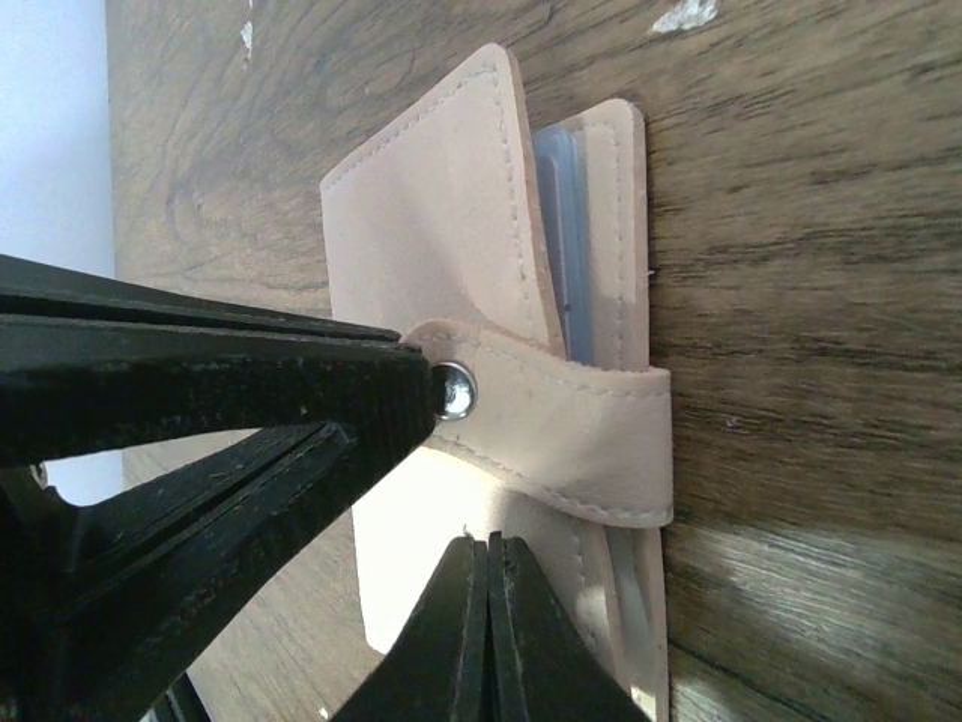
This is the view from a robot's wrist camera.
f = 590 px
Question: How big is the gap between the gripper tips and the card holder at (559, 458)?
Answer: Around 2.6 centimeters, I'd say.

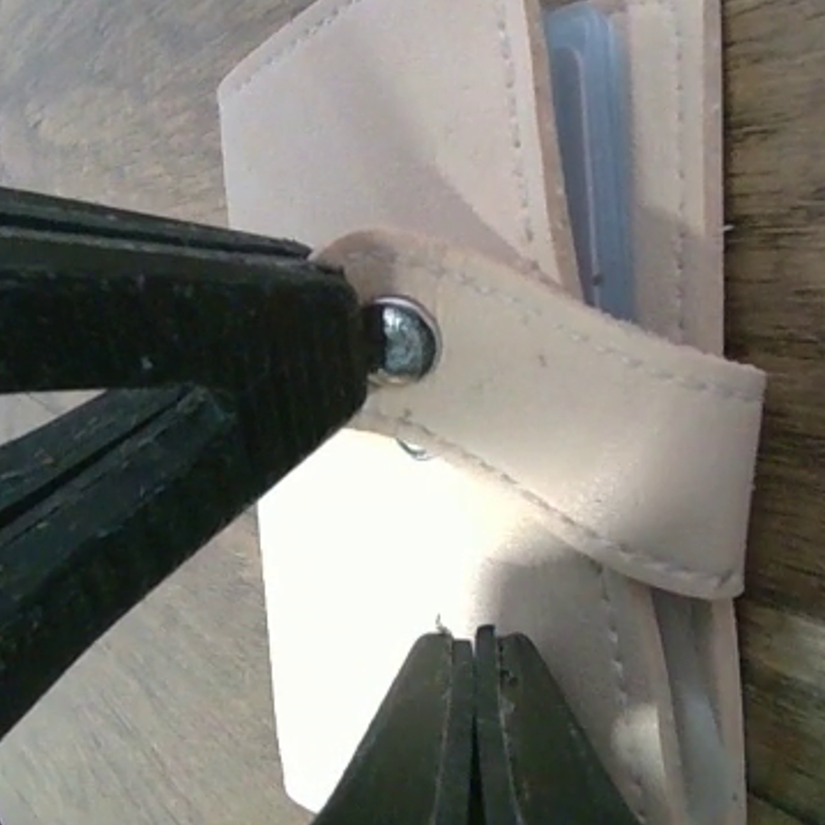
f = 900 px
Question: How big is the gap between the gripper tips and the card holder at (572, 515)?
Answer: Around 2.6 centimeters, I'd say.

